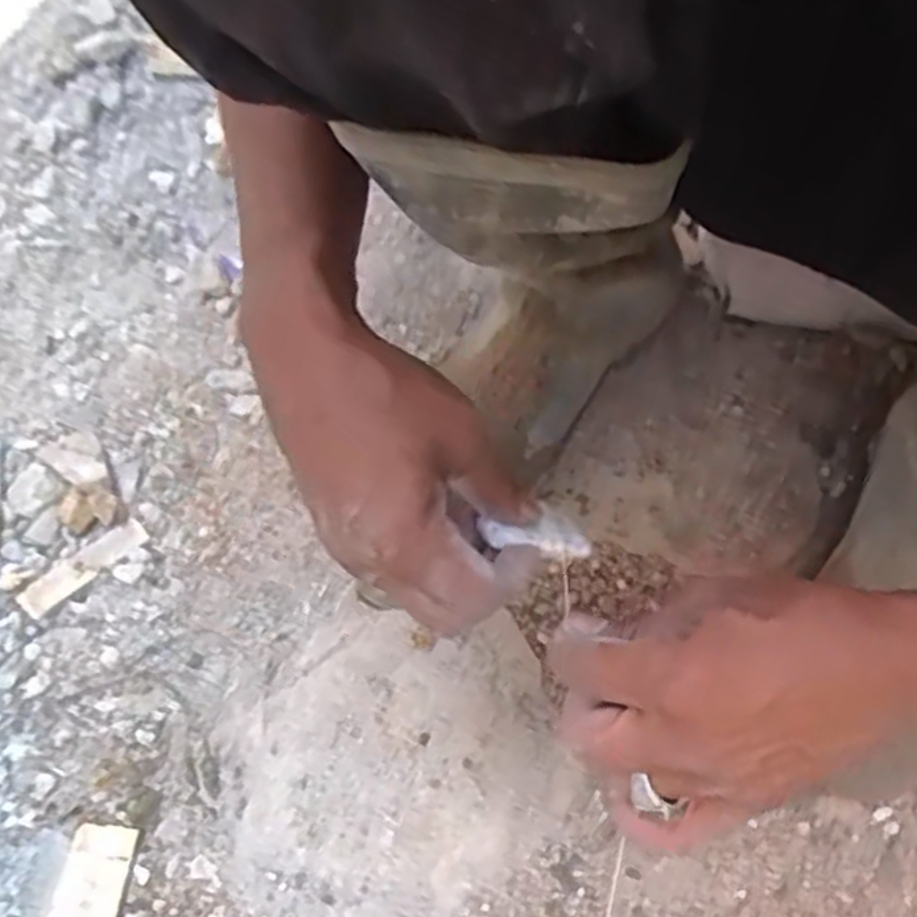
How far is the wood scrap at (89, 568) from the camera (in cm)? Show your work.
Edges: (22, 610), (141, 524)
True size ≈ 9.8 cm
Size in the image = √((141 - 22)² + (610 - 524)²) = 147 px
Focal length ≈ 850 px
Distance from the camera = focal length · true size / size in the image = 850 · 9.8 / 147 = 56.7 cm
